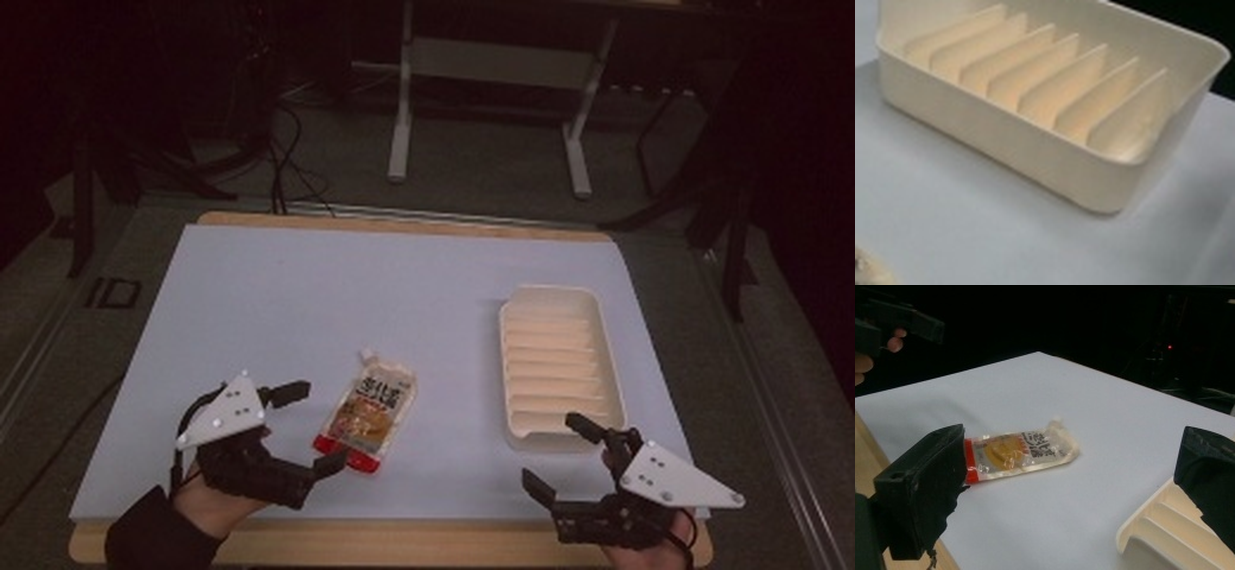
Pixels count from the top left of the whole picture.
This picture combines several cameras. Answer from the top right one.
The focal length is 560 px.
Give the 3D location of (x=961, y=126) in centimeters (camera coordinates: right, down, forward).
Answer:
(-6.0, -1.1, 39.4)

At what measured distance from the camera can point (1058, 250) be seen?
341mm

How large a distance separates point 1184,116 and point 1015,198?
0.403 feet

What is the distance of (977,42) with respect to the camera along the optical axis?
425 millimetres

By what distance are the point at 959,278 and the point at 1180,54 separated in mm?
241

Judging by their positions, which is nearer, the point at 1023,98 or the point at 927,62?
the point at 1023,98

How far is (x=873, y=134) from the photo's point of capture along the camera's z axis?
40.2 centimetres

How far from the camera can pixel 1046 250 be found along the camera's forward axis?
338 mm

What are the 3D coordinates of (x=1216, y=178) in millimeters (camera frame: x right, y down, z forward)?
(130, 29, 445)

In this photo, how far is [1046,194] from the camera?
38.5 cm

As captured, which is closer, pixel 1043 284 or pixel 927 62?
pixel 1043 284

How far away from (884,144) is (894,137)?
13 mm

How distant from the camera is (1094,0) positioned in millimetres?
456

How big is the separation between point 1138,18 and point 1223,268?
19.7 centimetres

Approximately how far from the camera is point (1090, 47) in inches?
18.18

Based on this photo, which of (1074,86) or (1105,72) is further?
(1105,72)

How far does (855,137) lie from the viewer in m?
0.394
